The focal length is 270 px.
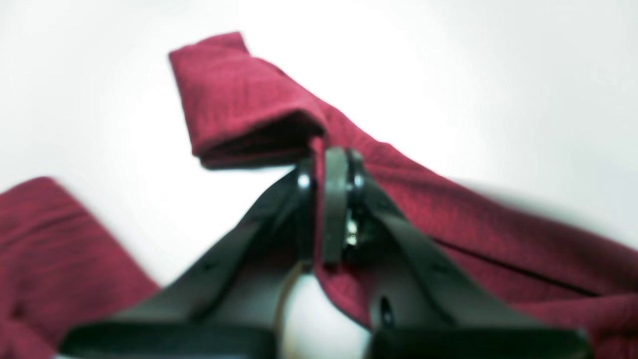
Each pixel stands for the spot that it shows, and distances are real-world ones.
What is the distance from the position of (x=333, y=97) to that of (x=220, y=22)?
77 millimetres

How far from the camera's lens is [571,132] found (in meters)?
0.13

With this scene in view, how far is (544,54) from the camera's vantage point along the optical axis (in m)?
0.14

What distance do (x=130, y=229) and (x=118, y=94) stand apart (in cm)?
6.9

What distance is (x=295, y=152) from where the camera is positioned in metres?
0.12

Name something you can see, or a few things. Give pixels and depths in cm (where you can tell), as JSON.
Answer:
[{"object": "table", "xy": [448, 59], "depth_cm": 14.3}, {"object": "cloth", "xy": [239, 99]}]

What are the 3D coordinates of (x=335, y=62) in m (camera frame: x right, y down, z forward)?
(0.006, -0.062, 0.141)

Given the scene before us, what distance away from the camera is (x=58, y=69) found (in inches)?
5.37

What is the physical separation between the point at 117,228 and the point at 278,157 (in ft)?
0.25

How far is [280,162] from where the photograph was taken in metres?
0.12

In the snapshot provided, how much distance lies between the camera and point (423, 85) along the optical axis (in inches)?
5.43

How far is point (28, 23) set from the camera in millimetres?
143

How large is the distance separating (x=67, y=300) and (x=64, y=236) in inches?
1.02

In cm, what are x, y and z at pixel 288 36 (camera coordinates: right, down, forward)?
(-1.9, -7.8, 14.5)

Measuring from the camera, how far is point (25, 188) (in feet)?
0.38
